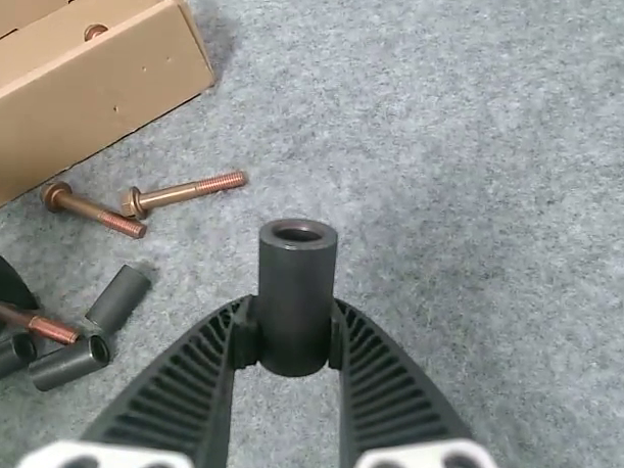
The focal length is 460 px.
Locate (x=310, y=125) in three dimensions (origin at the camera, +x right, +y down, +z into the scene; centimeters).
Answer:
(-0.1, -7.1, 30.2)

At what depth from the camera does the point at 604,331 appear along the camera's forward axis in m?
0.215

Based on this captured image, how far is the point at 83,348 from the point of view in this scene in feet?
0.788

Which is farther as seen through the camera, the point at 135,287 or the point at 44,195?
the point at 44,195

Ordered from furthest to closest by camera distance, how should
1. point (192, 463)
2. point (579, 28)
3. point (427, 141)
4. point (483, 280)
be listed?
1. point (579, 28)
2. point (427, 141)
3. point (483, 280)
4. point (192, 463)

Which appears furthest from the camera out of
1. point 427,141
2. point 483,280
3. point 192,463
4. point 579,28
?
point 579,28

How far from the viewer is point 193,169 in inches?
11.93

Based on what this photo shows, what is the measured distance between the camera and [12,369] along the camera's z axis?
0.252 metres

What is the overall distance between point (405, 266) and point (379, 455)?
17.6 cm

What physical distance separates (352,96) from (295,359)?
0.741 ft

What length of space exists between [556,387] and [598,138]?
14.5cm

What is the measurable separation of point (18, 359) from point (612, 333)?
30.0 centimetres

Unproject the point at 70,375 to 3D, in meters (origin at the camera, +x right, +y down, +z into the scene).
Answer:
(-0.124, 0.073, 0.240)

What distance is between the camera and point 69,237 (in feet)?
0.966

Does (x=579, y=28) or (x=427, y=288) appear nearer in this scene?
(x=427, y=288)

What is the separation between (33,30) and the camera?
1.311ft

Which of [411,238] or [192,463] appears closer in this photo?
[192,463]

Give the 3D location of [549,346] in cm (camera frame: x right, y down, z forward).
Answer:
(11.2, 5.3, 21.6)

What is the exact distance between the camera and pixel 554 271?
23.2cm

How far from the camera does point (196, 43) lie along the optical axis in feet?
0.985

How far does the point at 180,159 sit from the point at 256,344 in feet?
0.703

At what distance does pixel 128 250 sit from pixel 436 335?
186mm

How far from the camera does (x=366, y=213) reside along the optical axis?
0.265m
